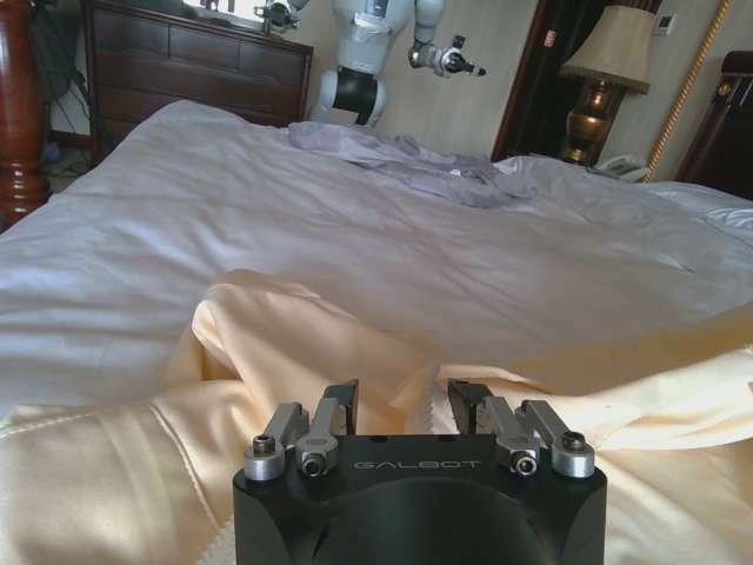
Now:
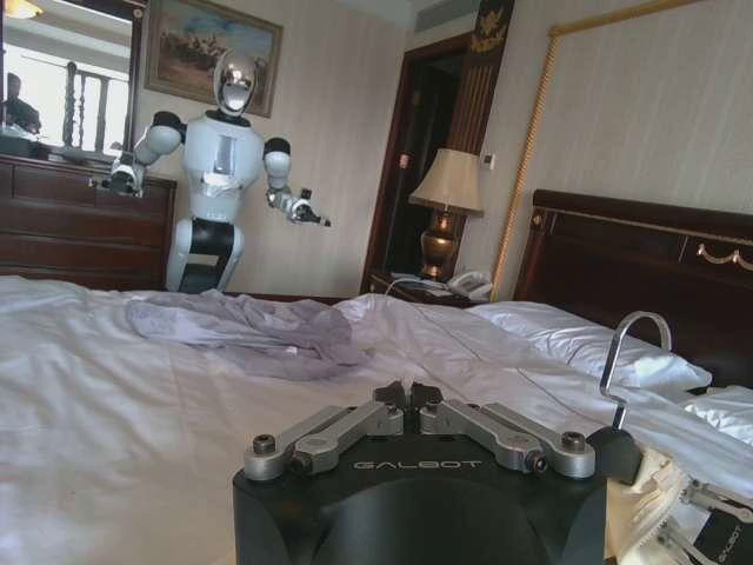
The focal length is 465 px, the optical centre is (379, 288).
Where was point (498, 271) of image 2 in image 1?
[657, 154]
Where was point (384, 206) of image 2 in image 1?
[520, 91]
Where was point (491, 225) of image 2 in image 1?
[655, 103]
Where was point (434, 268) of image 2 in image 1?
[578, 152]
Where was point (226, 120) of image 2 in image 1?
out of view
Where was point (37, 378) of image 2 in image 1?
[226, 160]
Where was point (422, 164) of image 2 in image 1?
[572, 42]
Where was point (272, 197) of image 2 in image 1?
[415, 54]
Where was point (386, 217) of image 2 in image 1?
[521, 103]
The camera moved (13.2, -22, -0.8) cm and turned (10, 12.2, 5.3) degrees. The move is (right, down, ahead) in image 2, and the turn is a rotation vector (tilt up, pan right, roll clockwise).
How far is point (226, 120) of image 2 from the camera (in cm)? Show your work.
Match in image 1: out of view, so can't triangulate
Estimated depth ≈ 169.7 cm
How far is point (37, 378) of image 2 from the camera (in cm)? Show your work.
Match in image 1: (226, 160)
Lens distortion: small
Corrected for the turn = (226, 160) rotated by (-10, -12.2, -5.3) degrees = (104, 256)
Parallax in y = 256 − 378 = -122 px
Pixels from centre = 256 − 288 = -32 px
Depth = (focal length × move down − pixels from centre × move ahead) ÷ parallax = (465 × (-22) − (-32) × (-0.8)) ÷ (-122) = (-10230 − 25.6) ÷ (-122) = -10255.6 ÷ (-122) = 84.1 cm
